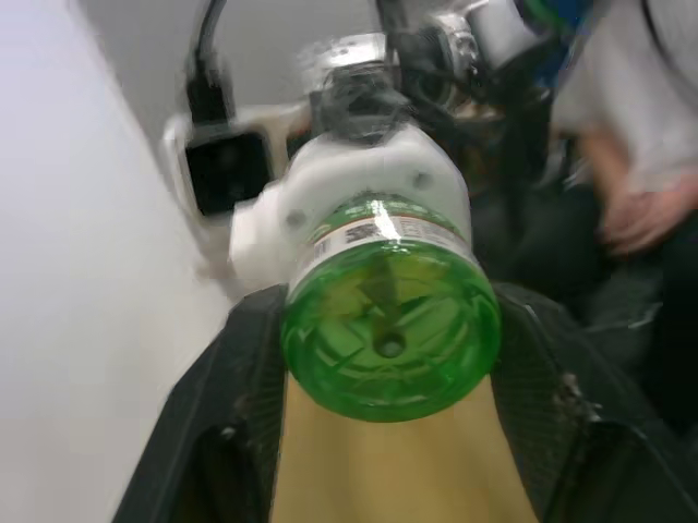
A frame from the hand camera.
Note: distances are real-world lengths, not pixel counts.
Q1. What distance separates the spot at (314,349) from the spot at (449,298)?
A1. 2.7cm.

Q2. Is the spot at (199,138) nearer to the point the photo was taken from than the spot at (241,221)? (yes/no)
A2. No.

Q3. What distance separates the spot at (543,330) from the camera?
A3. 7.1cm.

